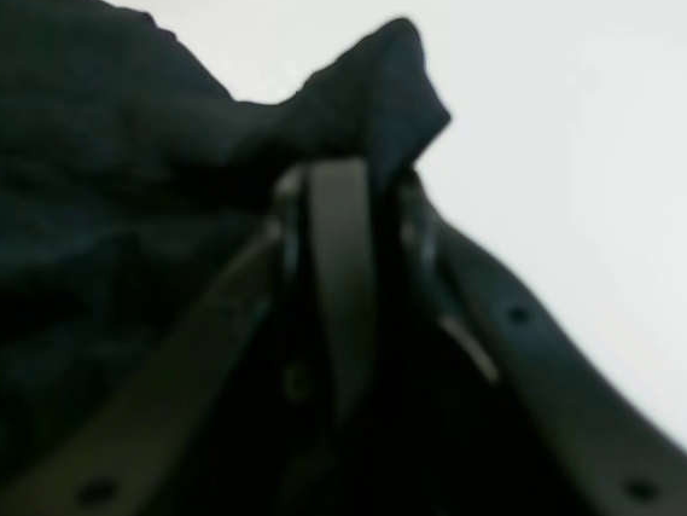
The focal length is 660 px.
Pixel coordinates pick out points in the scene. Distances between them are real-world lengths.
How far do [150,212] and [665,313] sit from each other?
0.524 ft

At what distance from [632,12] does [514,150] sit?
0.070m

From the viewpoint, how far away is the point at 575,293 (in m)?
0.196

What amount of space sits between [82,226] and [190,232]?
0.036m

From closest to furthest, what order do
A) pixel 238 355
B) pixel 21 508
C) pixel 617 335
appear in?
1. pixel 21 508
2. pixel 238 355
3. pixel 617 335

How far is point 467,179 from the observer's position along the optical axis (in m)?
0.213

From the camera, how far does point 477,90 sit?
22.5 cm

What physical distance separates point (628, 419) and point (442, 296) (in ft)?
0.102

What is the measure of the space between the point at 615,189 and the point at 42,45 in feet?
0.644

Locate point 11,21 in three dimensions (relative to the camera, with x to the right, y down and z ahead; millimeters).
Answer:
(-114, -82, 234)

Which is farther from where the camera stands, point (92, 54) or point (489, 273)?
point (92, 54)

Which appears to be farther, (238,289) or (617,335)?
(617,335)

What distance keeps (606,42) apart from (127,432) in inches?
8.50

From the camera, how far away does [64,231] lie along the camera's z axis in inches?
8.30

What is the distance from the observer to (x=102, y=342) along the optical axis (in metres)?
0.203

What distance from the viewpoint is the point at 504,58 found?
228 millimetres

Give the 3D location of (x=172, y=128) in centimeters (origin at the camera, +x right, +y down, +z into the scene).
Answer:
(-5.4, -4.1, 21.3)

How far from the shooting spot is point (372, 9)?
241 mm

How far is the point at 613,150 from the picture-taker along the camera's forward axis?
212 mm

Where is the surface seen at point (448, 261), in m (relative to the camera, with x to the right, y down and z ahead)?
(0.015, 0.001, 0.094)

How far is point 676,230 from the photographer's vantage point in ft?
0.656

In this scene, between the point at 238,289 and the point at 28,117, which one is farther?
the point at 28,117

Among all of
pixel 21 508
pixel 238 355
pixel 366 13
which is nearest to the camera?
pixel 21 508
